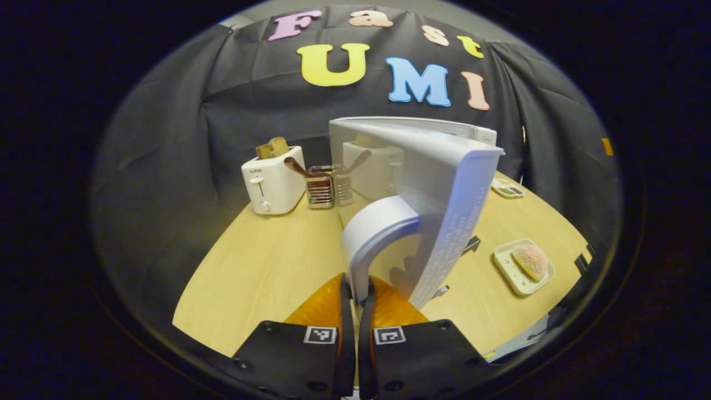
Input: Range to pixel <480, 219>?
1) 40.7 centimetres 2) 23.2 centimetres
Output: 1) 40.7 centimetres
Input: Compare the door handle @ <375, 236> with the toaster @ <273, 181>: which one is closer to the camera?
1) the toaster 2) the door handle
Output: 2) the door handle
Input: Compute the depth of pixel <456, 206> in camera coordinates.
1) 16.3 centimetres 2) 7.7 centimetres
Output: 2) 7.7 centimetres
